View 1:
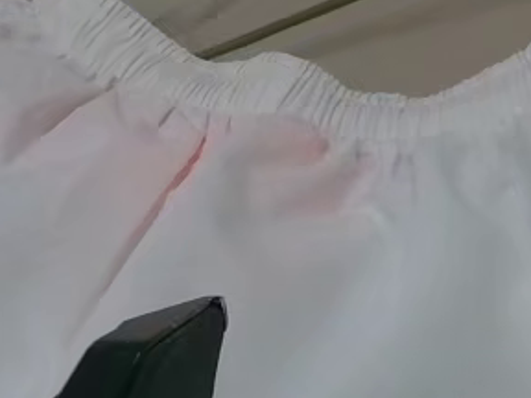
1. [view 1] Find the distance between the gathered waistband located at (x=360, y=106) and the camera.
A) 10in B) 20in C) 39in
A)
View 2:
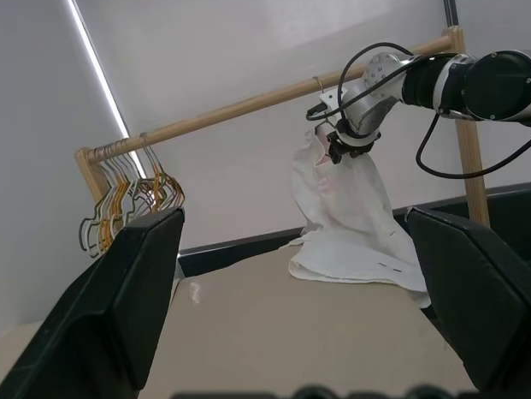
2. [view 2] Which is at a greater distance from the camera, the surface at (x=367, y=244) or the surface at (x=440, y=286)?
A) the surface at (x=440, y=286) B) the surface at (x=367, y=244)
B)
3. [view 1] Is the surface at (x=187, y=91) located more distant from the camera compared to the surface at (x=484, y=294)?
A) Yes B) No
A)
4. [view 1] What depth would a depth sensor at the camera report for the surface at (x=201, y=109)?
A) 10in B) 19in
A)
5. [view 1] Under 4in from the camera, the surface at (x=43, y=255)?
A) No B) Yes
A)
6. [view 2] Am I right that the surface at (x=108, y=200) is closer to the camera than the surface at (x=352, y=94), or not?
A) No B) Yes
A)
